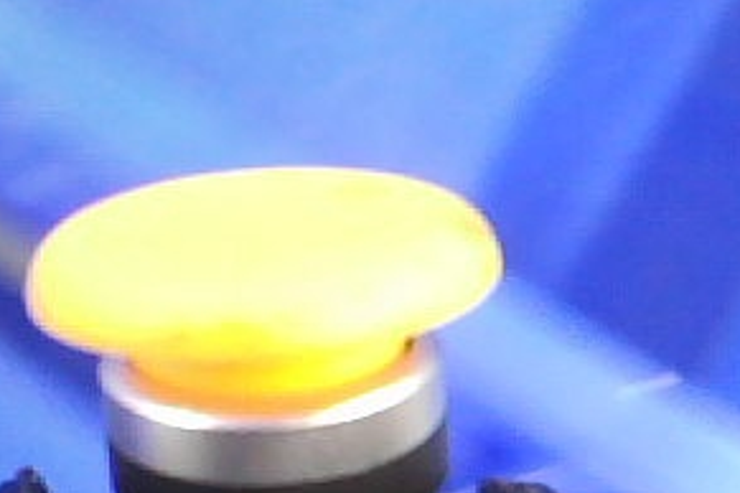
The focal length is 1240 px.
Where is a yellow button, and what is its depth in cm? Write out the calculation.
Position in the image: (253, 290)
Opposite edges: (26, 289), (492, 289)
Apparent span = 492 - 26 = 466 px
Physical span ≈ 3.5 cm
Depth = focal length · physical span / apparent span = 1240 · 3.5 / 466 = 9.3 cm
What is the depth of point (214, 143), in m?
0.182
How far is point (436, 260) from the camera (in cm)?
8.9
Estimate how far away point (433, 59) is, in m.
0.370
